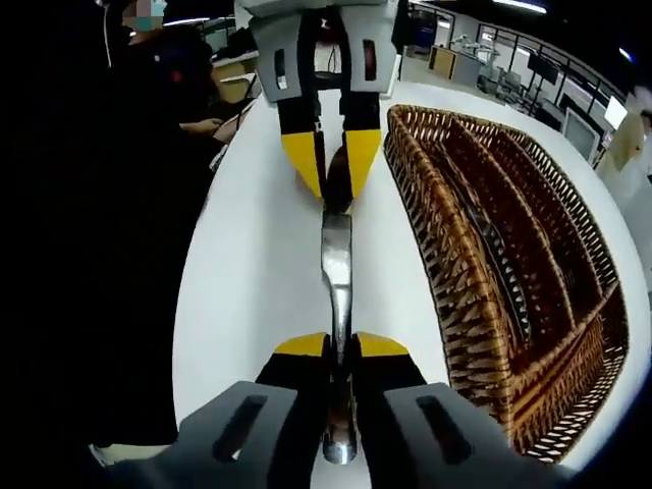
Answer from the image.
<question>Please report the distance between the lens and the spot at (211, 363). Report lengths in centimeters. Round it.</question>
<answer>~11 cm.</answer>
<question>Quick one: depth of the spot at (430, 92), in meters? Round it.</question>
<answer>~0.39 m.</answer>
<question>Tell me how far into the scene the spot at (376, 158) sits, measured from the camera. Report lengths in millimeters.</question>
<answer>~220 mm.</answer>
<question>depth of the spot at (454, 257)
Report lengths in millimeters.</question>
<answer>~110 mm.</answer>
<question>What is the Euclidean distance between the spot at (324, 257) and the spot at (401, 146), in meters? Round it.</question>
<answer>~0.12 m.</answer>
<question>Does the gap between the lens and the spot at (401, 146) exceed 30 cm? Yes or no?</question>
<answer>No.</answer>
